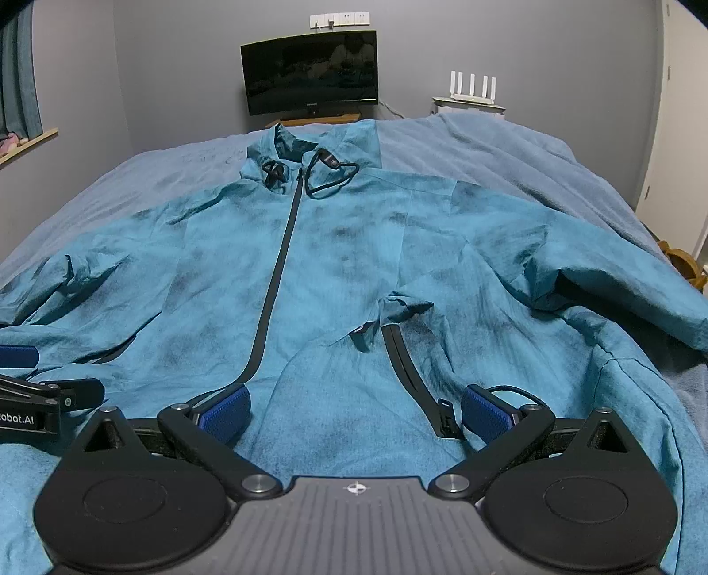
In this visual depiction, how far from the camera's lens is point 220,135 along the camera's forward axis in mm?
1887

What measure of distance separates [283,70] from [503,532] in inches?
81.13

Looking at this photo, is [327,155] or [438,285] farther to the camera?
[327,155]

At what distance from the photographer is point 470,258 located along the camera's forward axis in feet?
1.249

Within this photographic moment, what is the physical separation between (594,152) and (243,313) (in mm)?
2558

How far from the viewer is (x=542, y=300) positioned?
1.027ft

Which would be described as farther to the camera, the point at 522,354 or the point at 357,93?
the point at 357,93

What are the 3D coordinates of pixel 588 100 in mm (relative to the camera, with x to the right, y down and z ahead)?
(1588, -1411, 1478)

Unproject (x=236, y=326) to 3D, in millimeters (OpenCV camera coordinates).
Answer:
(-136, 23, 356)

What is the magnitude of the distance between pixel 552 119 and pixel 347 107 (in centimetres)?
135.8

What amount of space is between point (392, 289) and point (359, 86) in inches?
67.42

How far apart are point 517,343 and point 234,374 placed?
0.264m

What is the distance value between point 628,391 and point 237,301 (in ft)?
1.311

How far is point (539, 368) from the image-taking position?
0.227m

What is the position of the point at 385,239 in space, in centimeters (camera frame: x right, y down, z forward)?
(4.1, -9.5, 45.9)

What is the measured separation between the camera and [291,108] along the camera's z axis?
5.449ft

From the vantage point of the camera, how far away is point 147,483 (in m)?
0.047

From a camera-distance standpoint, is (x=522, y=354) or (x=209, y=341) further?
(x=209, y=341)

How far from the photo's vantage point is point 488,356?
0.874ft

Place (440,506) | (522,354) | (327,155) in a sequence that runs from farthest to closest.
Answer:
(327,155)
(522,354)
(440,506)

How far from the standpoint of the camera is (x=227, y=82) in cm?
164.2

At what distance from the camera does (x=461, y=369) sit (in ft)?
0.849

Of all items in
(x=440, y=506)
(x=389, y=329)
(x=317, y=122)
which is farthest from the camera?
(x=317, y=122)
